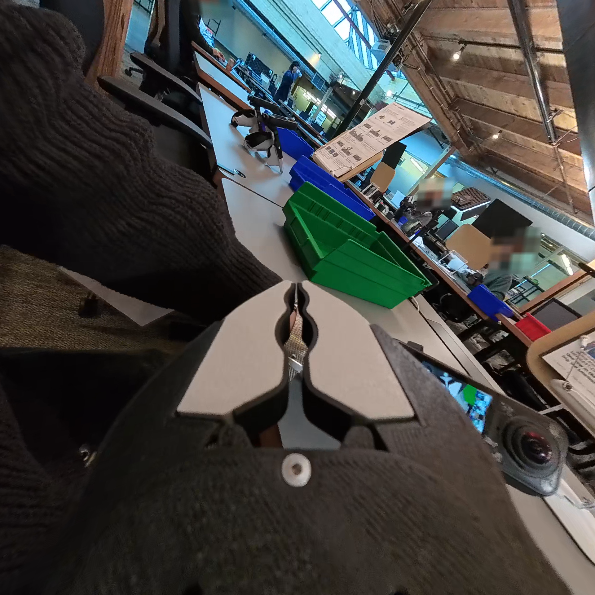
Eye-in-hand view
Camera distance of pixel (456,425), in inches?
2.5 inches or so.
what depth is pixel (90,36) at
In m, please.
About 0.678 metres.
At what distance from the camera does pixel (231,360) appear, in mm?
I'd estimate 80 millimetres.
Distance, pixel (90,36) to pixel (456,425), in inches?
It's about 44.7 inches.
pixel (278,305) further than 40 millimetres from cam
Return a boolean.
True
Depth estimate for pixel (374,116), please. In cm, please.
121.7 centimetres.
